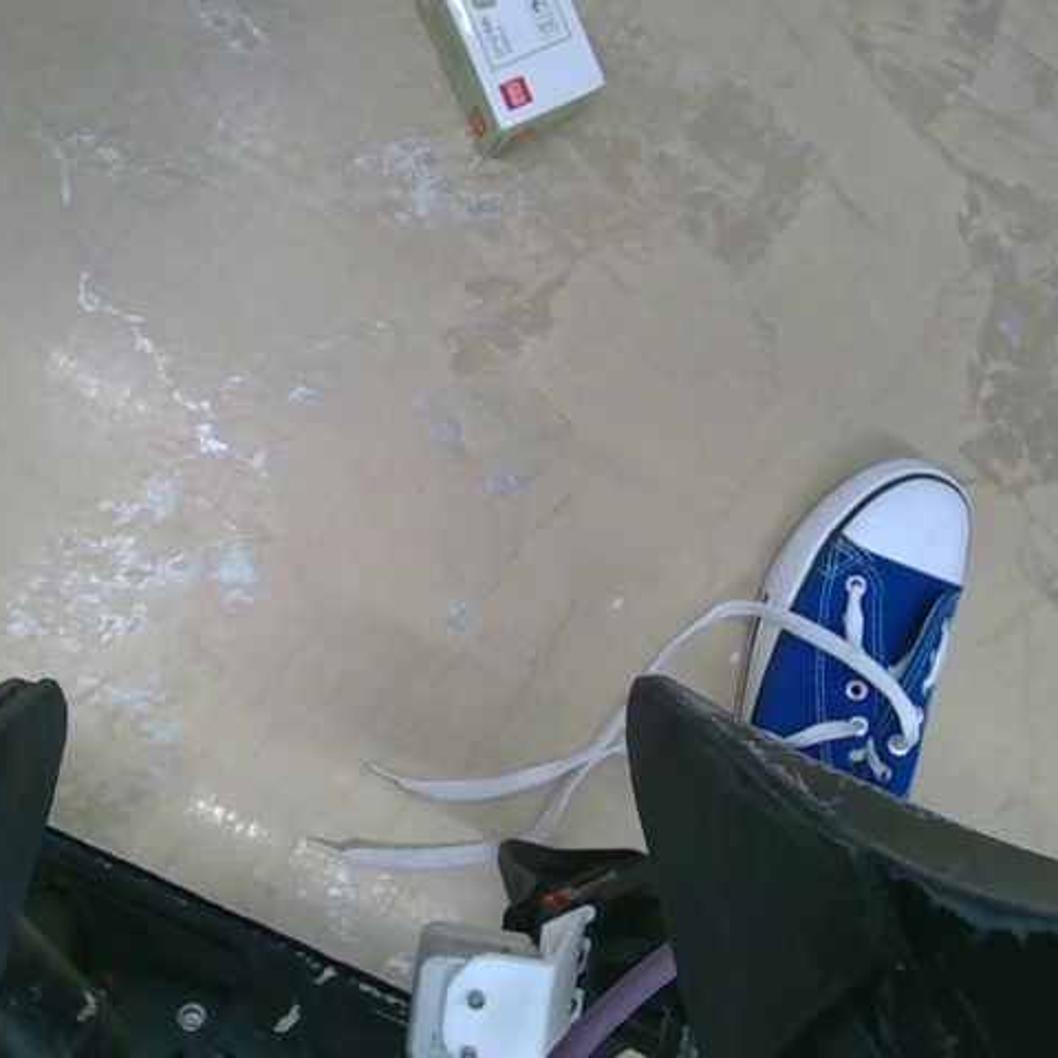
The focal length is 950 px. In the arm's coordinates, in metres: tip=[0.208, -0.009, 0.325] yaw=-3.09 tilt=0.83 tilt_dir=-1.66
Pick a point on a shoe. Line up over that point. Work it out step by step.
Shoe: at (860, 594)
Spot straight below the gripper: (272, 579)
Error right in the picture ≈ 0.283 m
Error up in the picture ≈ -0.006 m
Picture right, in the arm's axes = (cos(yaw), sin(yaw)) = (cos(-3.09), sin(-3.09)) = (-0.999, -0.052)
Picture up, in the arm's axes = (-sin(yaw), cos(yaw)) = (0.052, -0.999)
Move = error right · picture right + error up · picture up = 0.283 · (-0.999, -0.052) + (-0.006) · (0.052, -0.999) = (-0.283, -0.009) m
Target = tip + move = (0.208, -0.009) + (-0.283, -0.009) = (-0.075, -0.018) m
Length of the move = √((-0.283)² + (-0.009)²) = 0.283 m
Lined up to begin with (within 0.02 m)? 0.283 ≥ 0.02, so no
